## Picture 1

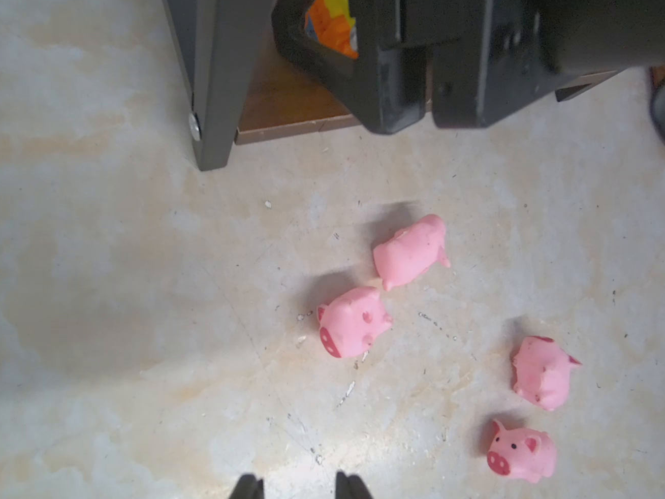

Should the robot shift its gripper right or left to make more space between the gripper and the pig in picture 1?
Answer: left
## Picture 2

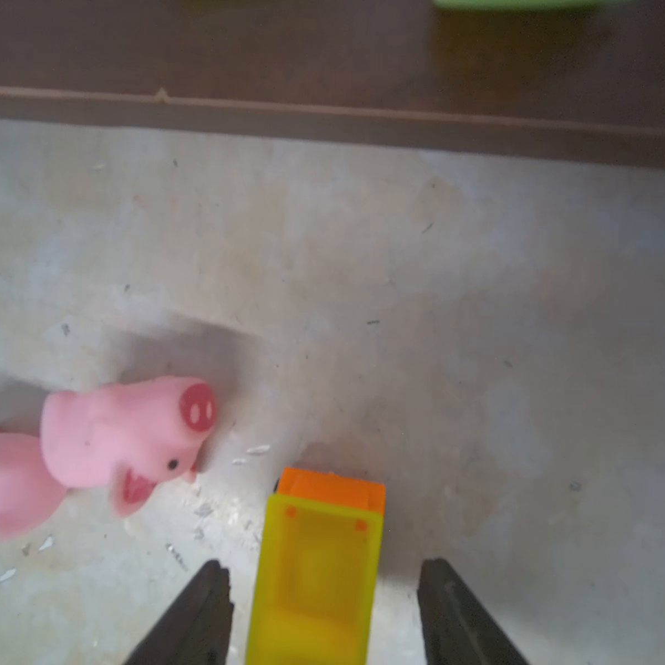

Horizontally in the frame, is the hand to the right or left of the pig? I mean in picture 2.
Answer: right
